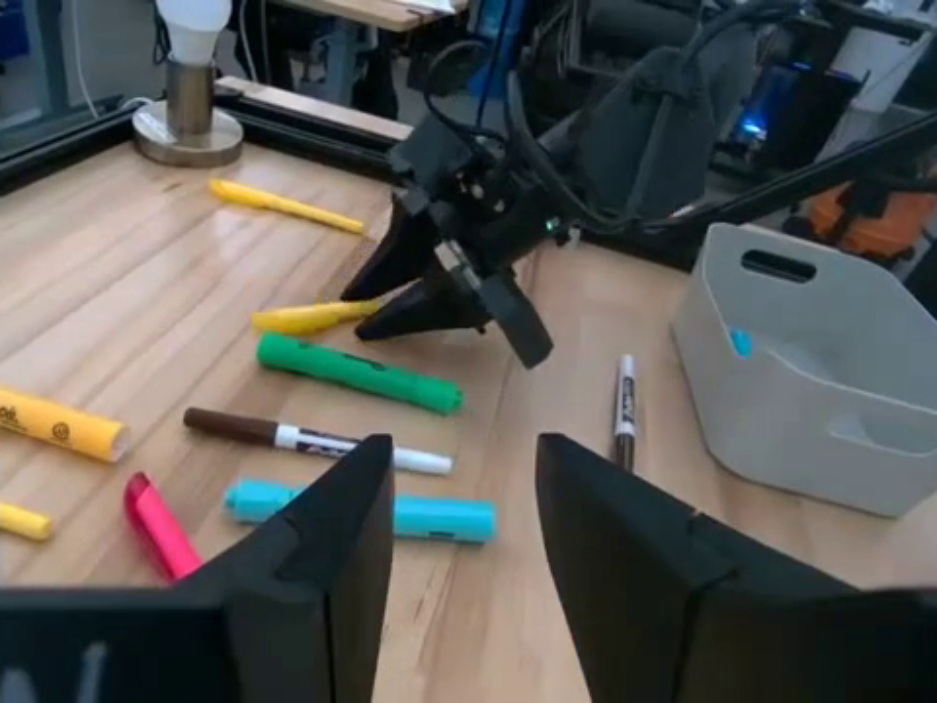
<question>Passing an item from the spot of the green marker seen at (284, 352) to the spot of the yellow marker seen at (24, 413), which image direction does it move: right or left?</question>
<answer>Left.</answer>
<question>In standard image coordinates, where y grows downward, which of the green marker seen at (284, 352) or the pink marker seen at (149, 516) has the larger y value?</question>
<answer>The pink marker.</answer>
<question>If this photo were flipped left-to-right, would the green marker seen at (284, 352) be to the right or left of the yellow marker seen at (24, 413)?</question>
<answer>Left.</answer>
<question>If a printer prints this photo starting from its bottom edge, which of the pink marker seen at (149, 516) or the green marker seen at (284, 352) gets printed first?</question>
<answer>The pink marker.</answer>
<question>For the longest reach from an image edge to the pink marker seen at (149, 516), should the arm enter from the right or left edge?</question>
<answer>Right.</answer>
